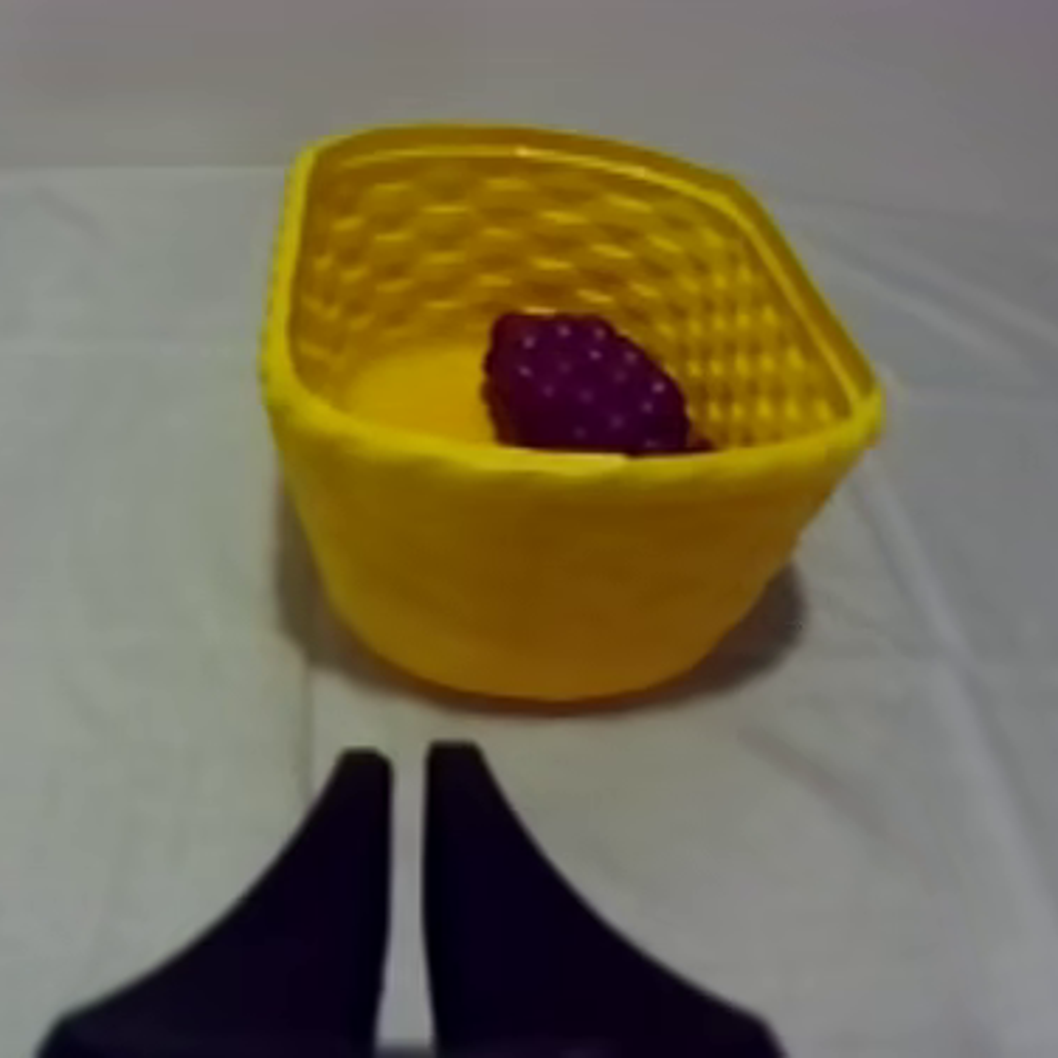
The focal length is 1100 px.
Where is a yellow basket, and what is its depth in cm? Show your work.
Location: (558, 564)
Opposite edges: (262, 382), (857, 456)
Size in the image = √((857 − 262)² + (456 − 382)²) = 600 px
Physical size ≈ 15.8 cm
Depth = focal length × physical size / size in the image = 1100 × 15.8 / 600 = 29.0 cm
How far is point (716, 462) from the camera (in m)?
0.264
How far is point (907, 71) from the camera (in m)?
0.584
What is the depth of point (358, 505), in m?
0.277
